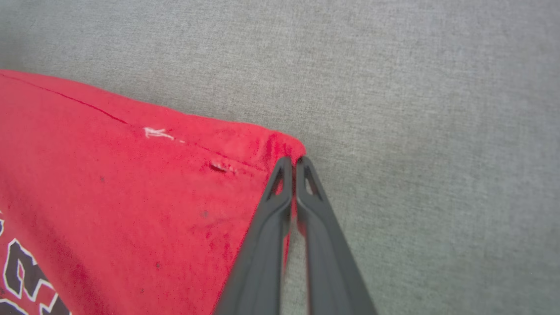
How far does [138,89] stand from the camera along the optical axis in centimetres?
18.9

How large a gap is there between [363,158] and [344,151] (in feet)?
0.039

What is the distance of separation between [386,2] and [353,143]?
0.110 meters

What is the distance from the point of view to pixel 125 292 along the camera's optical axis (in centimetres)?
15.3

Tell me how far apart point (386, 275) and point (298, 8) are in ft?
0.623

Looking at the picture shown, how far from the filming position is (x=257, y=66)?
17.1 cm

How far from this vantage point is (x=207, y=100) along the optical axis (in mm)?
173

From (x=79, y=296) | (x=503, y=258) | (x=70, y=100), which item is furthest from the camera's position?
(x=70, y=100)

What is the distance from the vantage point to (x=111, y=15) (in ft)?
0.714

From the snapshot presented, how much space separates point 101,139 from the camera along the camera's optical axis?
179 mm

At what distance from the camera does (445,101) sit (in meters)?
0.141

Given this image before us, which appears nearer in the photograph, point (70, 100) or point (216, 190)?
point (216, 190)

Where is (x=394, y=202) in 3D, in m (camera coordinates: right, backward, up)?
(0.065, -0.135, -0.026)

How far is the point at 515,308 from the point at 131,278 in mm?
219

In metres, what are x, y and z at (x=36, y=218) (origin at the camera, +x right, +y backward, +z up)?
(-0.184, -0.181, -0.046)

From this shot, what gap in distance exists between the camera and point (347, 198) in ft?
0.461

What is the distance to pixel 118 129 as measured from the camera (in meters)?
0.177

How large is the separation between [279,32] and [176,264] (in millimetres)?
172

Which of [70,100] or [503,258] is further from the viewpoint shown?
[70,100]

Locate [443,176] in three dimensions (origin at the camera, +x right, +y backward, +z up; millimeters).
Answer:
(93, -133, -11)

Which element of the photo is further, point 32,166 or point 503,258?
point 32,166

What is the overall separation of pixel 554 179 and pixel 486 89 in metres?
0.063

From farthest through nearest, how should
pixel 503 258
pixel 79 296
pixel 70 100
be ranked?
1. pixel 70 100
2. pixel 79 296
3. pixel 503 258
